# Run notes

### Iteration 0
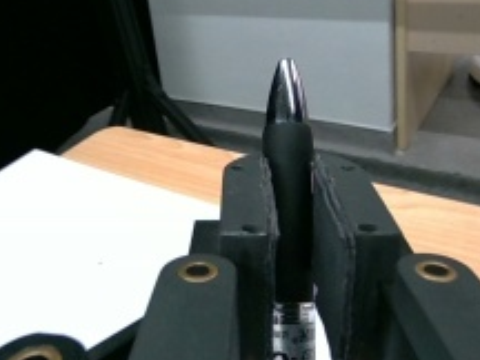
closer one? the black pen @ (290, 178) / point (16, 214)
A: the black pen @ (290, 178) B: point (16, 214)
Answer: A: the black pen @ (290, 178)
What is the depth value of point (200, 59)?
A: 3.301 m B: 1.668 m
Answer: B: 1.668 m

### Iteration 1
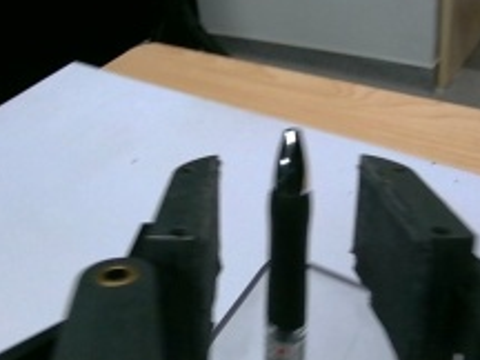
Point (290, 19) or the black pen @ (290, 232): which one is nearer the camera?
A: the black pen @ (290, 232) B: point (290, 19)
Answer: A: the black pen @ (290, 232)
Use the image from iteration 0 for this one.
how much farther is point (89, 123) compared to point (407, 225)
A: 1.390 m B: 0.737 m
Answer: A: 1.390 m
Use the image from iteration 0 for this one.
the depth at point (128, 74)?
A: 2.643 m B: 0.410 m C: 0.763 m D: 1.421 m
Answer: D: 1.421 m
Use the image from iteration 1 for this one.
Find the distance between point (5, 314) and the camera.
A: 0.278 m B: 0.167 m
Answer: A: 0.278 m
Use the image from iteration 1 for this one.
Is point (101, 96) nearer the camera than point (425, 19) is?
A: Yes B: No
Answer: A: Yes
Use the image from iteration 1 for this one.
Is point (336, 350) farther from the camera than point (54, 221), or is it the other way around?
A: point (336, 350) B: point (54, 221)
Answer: B: point (54, 221)
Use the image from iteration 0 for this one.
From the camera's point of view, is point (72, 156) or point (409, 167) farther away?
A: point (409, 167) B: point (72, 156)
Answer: A: point (409, 167)
